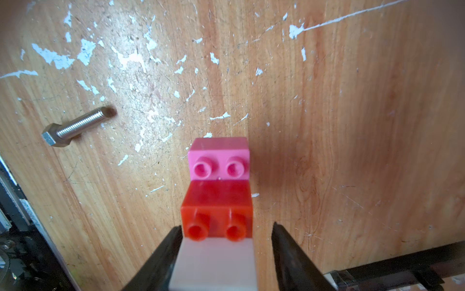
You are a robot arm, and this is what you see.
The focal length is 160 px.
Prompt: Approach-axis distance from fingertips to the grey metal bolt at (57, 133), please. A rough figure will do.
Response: 4 in or so.

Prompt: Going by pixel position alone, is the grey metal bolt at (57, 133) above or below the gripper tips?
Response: In the frame, the grey metal bolt at (57, 133) is above the gripper tips.

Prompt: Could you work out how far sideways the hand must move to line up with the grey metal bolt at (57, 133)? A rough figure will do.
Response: Roughly 7 in to the left.

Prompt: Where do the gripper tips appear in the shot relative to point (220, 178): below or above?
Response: In the shot, the gripper tips are below point (220, 178).

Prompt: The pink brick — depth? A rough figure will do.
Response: It's about 3 in away.

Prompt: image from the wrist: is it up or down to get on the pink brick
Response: I'd say up.

